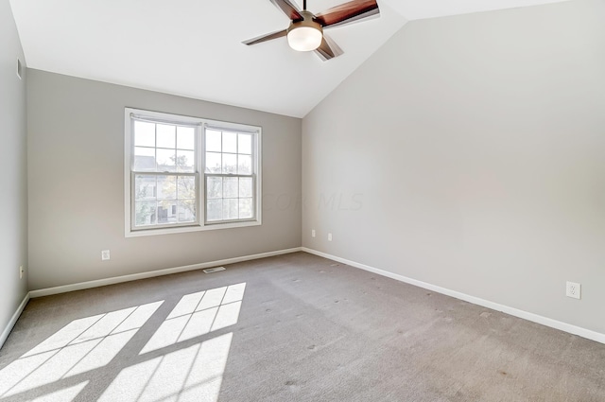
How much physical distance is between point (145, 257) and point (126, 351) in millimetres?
1881

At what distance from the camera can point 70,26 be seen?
2701mm

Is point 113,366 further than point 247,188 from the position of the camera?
No

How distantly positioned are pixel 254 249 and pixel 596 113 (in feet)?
14.3

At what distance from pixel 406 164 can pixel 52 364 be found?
3.84m

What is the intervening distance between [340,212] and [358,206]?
1.28 ft

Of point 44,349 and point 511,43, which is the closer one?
point 44,349

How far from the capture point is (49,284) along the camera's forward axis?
125 inches

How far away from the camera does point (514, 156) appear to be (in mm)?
2695

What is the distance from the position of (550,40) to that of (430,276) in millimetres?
2585

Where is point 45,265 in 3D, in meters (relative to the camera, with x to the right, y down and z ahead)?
(-2.89, 0.72, 3.15)

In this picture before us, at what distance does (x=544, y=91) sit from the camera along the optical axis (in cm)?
250

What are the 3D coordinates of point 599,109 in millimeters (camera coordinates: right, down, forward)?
(2380, -734, 2242)

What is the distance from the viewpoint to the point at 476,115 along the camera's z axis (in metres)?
2.94

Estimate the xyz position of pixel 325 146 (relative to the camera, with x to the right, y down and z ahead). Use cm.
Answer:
(40, -94, 479)

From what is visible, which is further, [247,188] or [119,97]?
[247,188]

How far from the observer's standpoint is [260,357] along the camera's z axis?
203 cm

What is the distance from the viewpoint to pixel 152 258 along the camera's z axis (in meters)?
3.82

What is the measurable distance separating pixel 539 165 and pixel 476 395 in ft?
6.76

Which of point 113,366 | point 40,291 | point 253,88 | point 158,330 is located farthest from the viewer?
point 253,88

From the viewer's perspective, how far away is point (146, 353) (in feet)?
6.81

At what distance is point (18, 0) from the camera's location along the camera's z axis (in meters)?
2.40

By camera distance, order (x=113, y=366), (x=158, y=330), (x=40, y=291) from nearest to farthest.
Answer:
1. (x=113, y=366)
2. (x=158, y=330)
3. (x=40, y=291)
